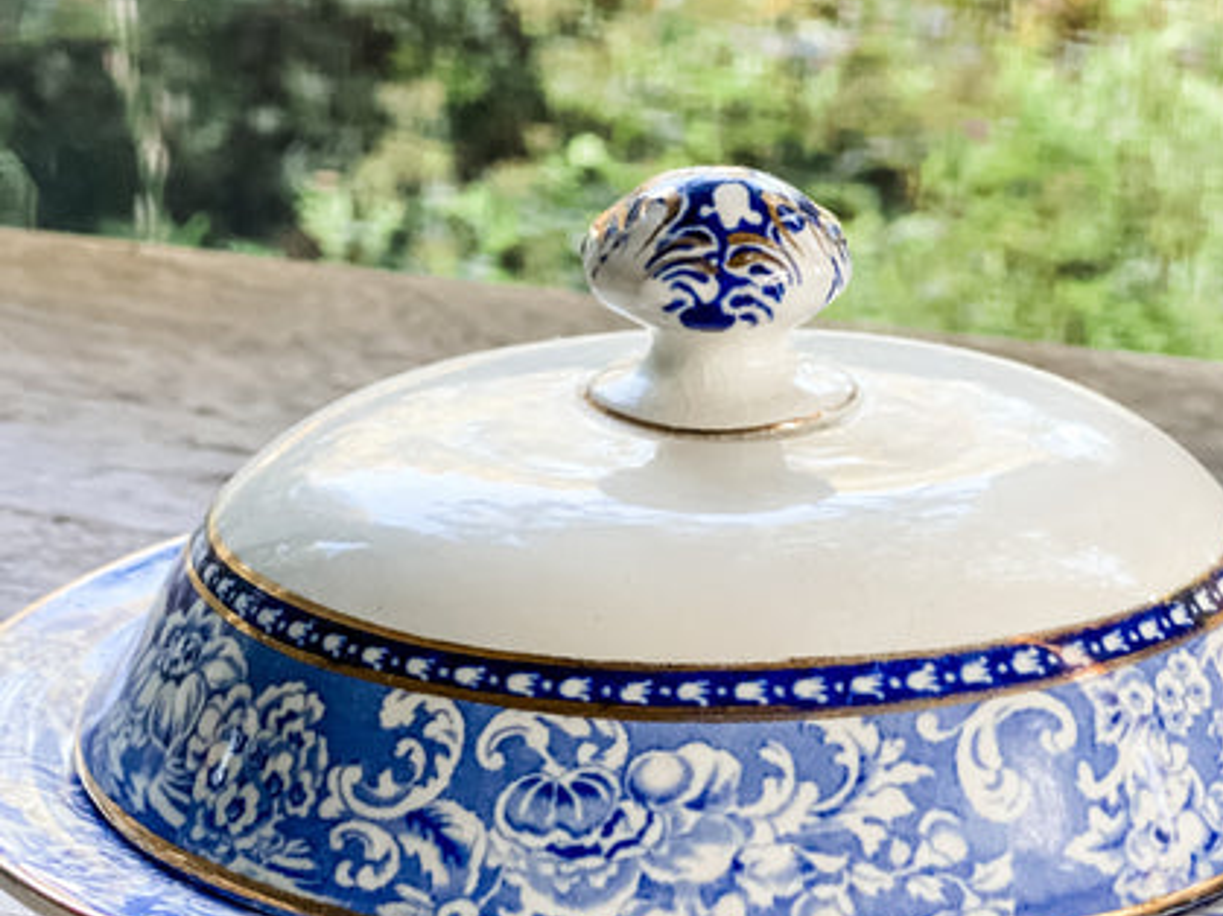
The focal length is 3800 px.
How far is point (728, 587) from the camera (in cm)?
48.0
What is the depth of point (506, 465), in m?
0.508
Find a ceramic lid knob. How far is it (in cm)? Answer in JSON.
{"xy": [719, 301], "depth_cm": 51.2}
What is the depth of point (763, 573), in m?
0.482
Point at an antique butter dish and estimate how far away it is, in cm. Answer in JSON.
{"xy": [719, 640], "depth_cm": 47.7}
